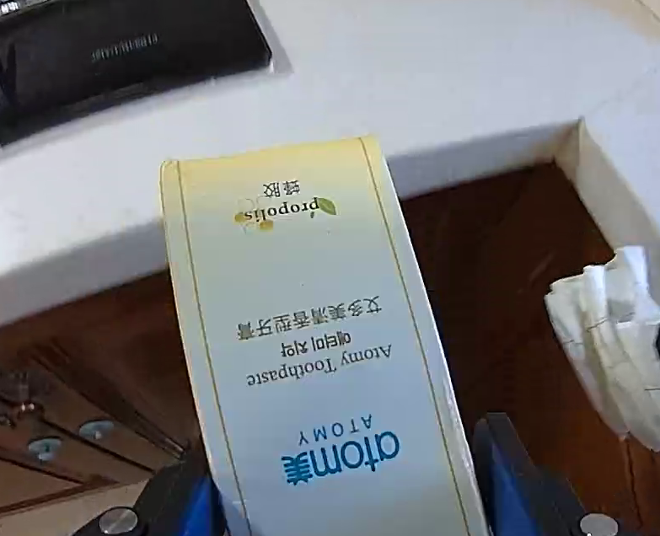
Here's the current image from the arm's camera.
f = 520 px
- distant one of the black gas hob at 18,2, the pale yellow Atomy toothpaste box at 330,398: the black gas hob
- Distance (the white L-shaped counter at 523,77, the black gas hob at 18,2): 0.32 metres
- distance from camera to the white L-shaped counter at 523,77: 0.27 metres
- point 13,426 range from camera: 0.39 metres
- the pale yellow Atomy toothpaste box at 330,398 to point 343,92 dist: 0.19 metres
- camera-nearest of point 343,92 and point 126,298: point 343,92
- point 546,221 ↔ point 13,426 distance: 0.46 metres
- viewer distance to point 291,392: 0.10 metres
